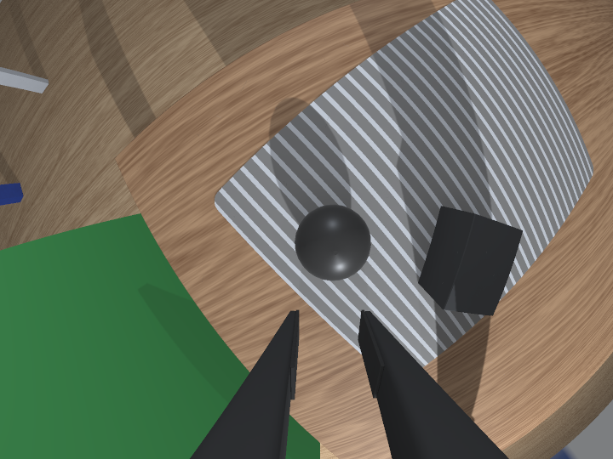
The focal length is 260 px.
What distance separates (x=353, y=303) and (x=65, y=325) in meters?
0.42

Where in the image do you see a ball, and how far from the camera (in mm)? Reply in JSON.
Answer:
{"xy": [333, 242], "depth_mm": 196}

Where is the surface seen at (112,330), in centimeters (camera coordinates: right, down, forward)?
(-33.2, 17.3, 34.4)

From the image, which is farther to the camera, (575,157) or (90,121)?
(90,121)

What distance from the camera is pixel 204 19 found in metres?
0.84

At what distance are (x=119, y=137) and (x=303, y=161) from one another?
115.8 centimetres

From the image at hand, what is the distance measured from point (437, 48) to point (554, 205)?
256 mm

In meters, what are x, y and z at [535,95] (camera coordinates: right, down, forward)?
(0.300, -0.175, 0.219)

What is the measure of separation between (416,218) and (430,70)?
164mm

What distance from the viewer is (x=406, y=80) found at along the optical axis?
0.23 m

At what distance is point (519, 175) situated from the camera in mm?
241

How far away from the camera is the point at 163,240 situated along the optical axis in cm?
27.2

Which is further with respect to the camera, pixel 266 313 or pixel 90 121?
pixel 90 121

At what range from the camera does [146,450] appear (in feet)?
0.82

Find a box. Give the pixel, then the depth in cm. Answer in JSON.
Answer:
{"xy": [468, 262], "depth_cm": 19.4}

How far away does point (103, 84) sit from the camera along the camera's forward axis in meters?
0.90

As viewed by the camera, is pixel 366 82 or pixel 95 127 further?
pixel 95 127

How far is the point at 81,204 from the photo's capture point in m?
1.01

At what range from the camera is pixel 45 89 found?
35.13 inches
